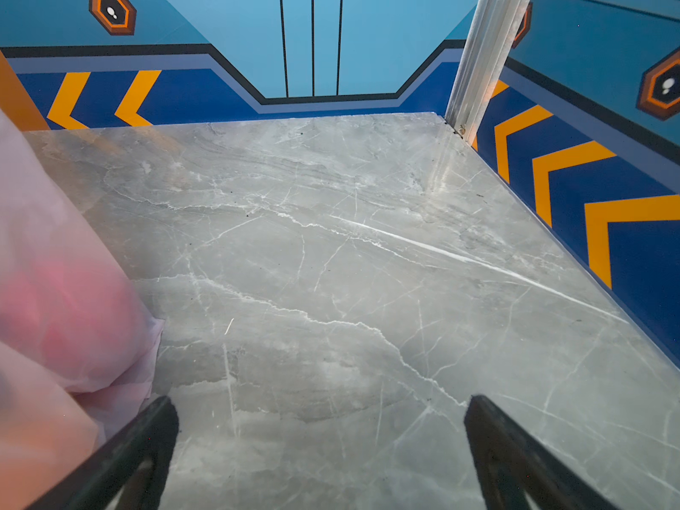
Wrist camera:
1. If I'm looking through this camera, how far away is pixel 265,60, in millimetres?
Approx. 364 mm.
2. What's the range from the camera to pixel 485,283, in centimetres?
Approx. 22.9 cm.
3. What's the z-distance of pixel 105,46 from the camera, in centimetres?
Approx. 31.8 cm.
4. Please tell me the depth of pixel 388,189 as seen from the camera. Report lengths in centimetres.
Approx. 29.9 cm.
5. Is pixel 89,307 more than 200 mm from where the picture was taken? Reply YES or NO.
NO.
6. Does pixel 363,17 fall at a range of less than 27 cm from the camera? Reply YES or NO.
NO.
